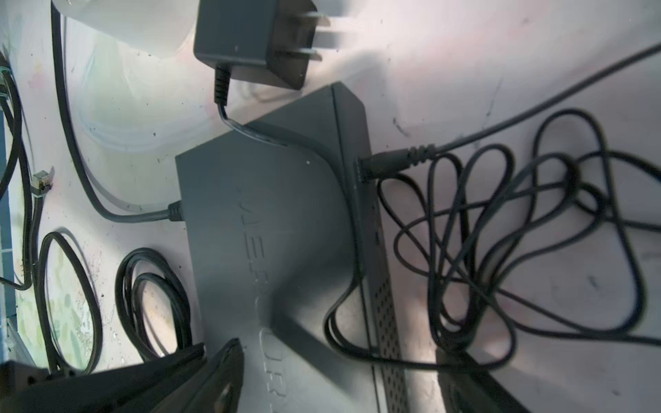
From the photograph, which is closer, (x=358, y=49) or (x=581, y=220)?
(x=581, y=220)

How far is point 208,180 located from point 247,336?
0.231 ft

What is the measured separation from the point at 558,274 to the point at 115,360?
0.375 meters

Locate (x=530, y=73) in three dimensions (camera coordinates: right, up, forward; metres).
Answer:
(0.063, 0.044, 0.076)

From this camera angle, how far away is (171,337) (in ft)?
0.625

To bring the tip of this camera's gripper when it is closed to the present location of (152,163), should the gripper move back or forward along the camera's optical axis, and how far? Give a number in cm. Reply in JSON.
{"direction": "forward", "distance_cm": 8.8}

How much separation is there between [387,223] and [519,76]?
6.5 centimetres

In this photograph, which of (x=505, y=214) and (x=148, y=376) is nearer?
(x=505, y=214)

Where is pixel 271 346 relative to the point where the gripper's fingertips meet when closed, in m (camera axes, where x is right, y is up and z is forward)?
(-0.027, -0.002, 0.005)

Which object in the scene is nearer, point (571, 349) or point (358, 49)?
point (571, 349)

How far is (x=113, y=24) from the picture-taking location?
5.25 inches

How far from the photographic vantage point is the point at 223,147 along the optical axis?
0.105 m

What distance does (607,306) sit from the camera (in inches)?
2.85

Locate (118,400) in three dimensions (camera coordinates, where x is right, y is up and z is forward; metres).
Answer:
(-0.093, -0.073, 0.099)

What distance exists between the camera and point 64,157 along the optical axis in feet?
0.865

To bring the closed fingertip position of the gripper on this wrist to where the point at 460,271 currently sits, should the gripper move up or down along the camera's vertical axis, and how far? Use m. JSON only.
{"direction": "up", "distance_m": 0.031}

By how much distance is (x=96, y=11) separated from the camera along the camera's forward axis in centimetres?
12.4

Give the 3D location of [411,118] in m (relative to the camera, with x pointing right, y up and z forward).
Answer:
(0.030, 0.037, 0.093)

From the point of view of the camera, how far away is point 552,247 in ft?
0.252

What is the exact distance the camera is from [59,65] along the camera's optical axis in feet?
0.804

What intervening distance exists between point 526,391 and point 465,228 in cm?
5.9

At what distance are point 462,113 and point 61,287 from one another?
18.89 inches

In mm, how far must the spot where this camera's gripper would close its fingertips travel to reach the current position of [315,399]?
19

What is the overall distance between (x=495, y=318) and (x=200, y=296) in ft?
0.437

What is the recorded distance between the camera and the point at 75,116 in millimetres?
240
